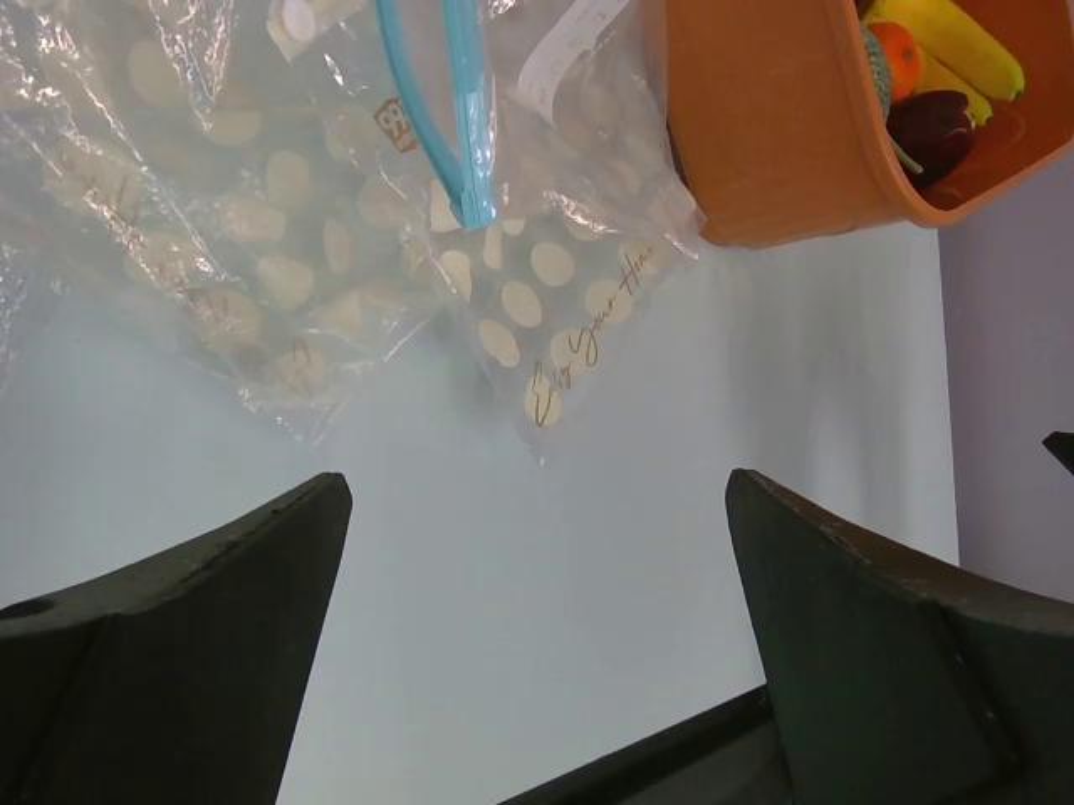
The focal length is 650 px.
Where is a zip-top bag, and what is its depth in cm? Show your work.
Position in the image: (269, 217)
Endpoints: (113, 311), (281, 58)
Apparent size = sqrt((281 - 113)^2 + (311 - 58)^2) = 304 px
Physical size: about 13.7 cm
Depth = focal length * physical size / apparent size = 650 * 13.7 / 304 = 29.3 cm
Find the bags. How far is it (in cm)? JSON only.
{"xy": [541, 378], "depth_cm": 40.3}
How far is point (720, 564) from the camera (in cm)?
50.7
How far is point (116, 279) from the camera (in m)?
0.271
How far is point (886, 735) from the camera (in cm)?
8.0
